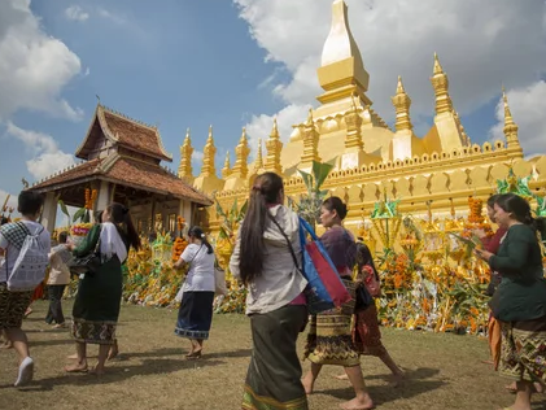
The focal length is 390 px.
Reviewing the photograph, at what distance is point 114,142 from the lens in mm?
17820

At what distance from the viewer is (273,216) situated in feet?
7.45

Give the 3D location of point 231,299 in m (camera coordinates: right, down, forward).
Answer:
(-0.94, 2.14, 8.98)

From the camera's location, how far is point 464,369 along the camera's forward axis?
4162mm

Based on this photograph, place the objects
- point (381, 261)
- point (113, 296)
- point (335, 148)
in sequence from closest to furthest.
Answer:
point (113, 296) < point (381, 261) < point (335, 148)

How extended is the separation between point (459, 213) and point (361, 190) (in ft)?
10.6

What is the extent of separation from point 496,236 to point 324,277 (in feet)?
7.27

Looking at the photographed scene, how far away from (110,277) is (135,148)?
1600cm

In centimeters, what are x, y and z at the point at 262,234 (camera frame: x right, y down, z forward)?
(-6, 16, 222)

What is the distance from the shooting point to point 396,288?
283 inches

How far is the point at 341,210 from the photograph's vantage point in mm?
3351

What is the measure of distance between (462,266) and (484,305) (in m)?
0.86

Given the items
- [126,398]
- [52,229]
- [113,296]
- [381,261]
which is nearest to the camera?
[126,398]

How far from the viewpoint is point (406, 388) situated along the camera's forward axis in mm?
3544

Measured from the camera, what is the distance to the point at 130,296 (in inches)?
436

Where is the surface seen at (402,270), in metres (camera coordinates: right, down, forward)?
(2.36, 1.18, 7.10)

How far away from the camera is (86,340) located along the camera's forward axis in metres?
3.83

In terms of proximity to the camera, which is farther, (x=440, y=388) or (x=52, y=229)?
(x=52, y=229)

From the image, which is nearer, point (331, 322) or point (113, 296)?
point (331, 322)

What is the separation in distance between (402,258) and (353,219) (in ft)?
20.4

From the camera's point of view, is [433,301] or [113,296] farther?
[433,301]

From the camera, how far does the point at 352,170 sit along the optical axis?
51.0 ft

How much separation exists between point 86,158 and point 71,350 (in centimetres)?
1748
